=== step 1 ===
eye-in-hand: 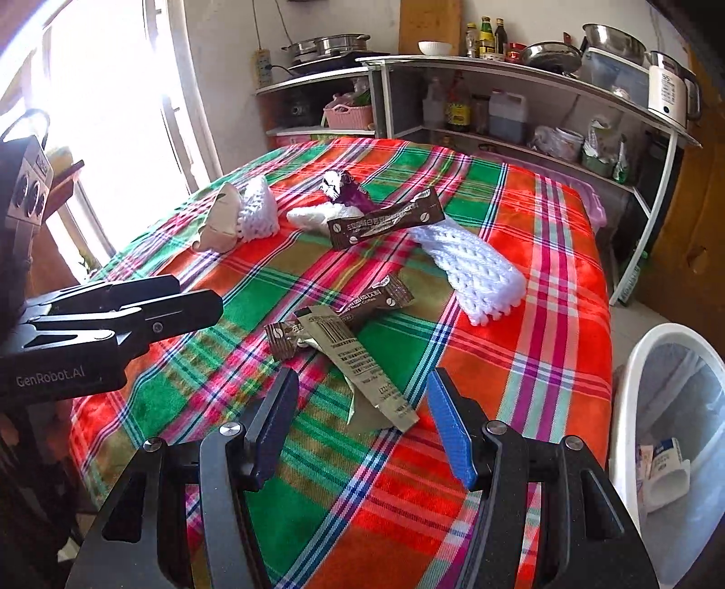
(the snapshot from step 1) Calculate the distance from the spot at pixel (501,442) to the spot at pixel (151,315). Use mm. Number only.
137
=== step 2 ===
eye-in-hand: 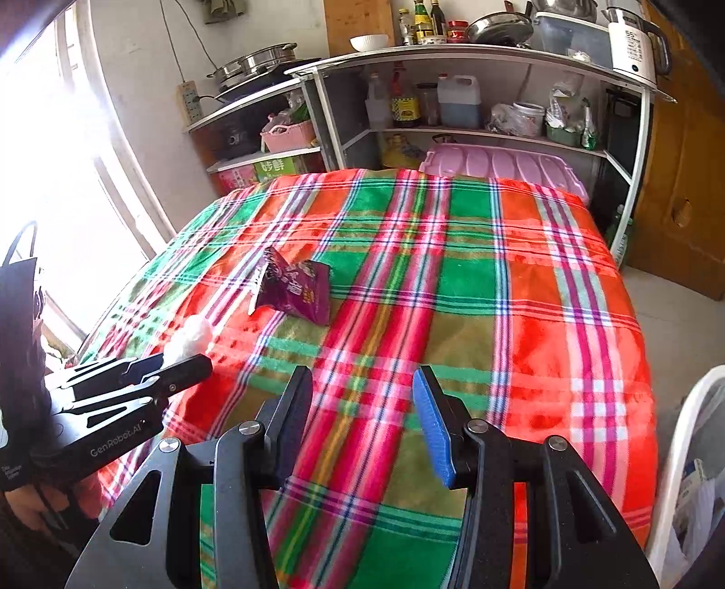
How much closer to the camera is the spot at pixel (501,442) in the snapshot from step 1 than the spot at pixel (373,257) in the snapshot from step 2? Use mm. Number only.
166
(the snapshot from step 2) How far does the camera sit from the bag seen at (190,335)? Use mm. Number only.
169
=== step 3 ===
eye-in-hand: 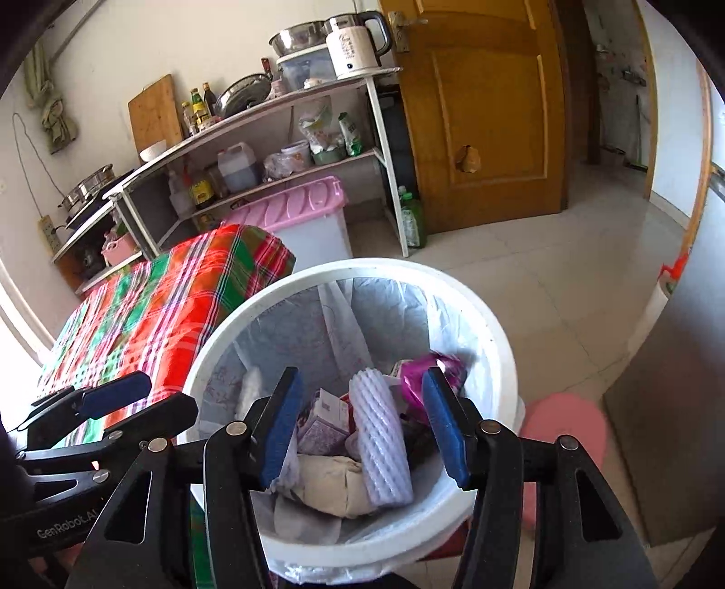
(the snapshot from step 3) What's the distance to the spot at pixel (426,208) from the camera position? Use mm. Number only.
1101
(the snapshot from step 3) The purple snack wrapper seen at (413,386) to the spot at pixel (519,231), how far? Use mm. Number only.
1180
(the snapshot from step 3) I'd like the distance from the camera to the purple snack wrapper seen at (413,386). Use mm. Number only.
193
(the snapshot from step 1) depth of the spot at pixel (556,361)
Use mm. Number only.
135
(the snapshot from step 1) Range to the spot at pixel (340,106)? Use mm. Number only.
891
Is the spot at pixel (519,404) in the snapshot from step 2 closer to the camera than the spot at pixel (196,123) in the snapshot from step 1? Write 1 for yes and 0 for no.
1
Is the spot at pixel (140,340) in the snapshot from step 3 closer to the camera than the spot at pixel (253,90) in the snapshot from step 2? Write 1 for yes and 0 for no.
1
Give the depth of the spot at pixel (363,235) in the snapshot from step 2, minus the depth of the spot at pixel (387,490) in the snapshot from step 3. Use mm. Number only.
113
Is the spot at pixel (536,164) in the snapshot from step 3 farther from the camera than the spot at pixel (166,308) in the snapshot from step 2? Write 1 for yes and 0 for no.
1
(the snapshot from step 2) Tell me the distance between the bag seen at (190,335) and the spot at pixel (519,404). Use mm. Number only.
211
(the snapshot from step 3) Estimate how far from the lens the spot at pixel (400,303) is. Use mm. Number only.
256
